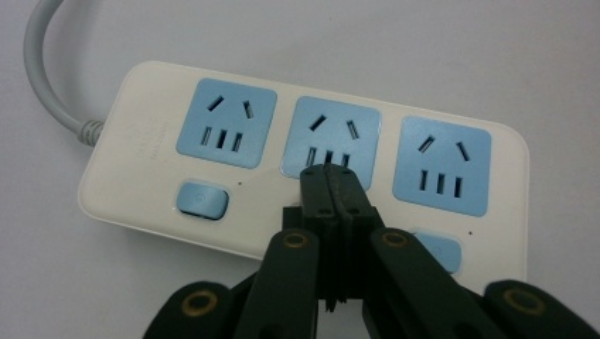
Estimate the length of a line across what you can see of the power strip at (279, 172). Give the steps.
True size ≈ 16.7 cm
Edges: (99, 140), (527, 216)
Size in the image = √((527 - 99)² + (216 - 140)²) = 435 px
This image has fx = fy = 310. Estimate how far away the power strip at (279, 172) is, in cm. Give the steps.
Distance = focal length × true size / size in the image = 310 × 16.7 / 435 = 11.9 cm
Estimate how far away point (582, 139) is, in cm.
14.8
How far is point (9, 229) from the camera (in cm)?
14.5
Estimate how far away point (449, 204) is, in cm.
11.3
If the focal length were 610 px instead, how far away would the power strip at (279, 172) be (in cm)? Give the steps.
Distance = focal length × true size / size in the image = 610 × 16.7 / 435 = 23.4 cm
